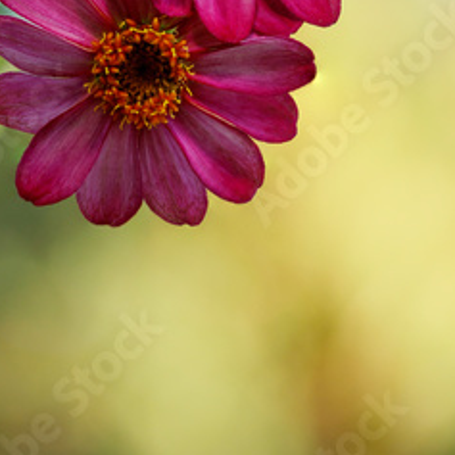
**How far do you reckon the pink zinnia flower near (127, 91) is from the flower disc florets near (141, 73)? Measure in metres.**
0.004 metres

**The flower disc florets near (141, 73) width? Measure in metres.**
0.014 metres

